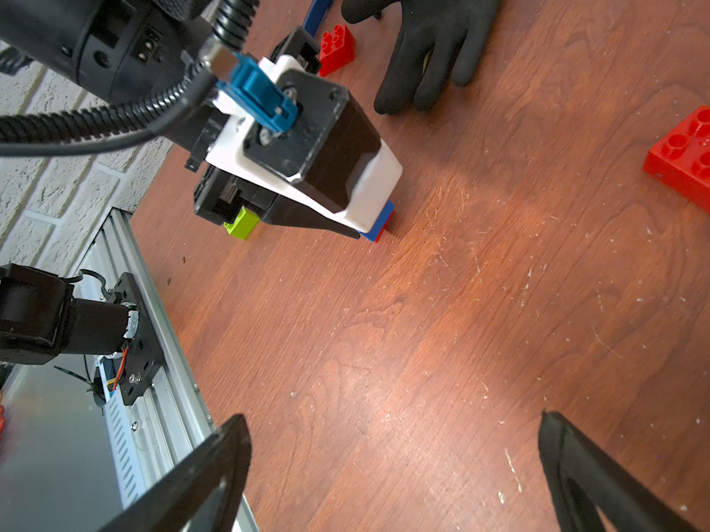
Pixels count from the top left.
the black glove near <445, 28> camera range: 25.2cm
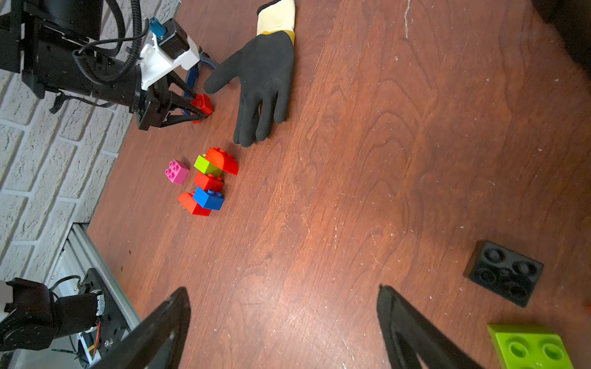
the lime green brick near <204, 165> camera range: 32.1cm
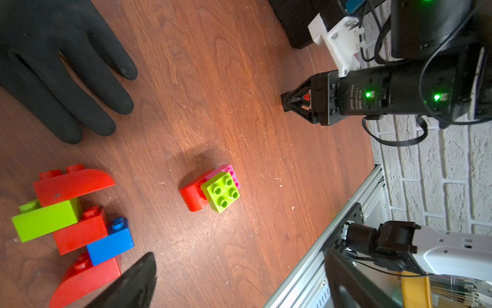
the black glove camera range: 13.9cm
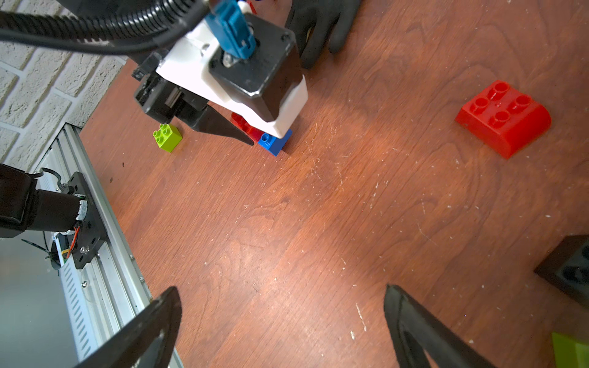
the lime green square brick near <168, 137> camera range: 31.4cm
